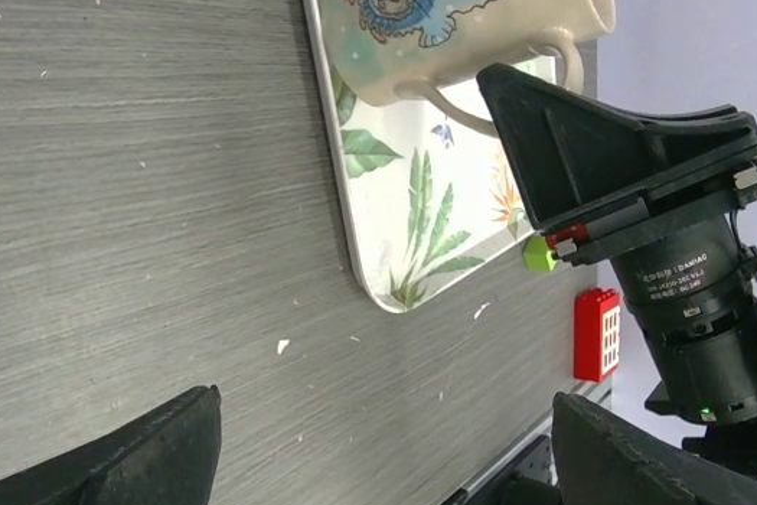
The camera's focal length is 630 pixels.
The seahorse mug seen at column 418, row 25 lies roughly 25 cm from the fingertips.
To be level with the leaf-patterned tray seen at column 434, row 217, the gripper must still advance 28 cm.
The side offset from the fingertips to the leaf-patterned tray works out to 3 cm right.
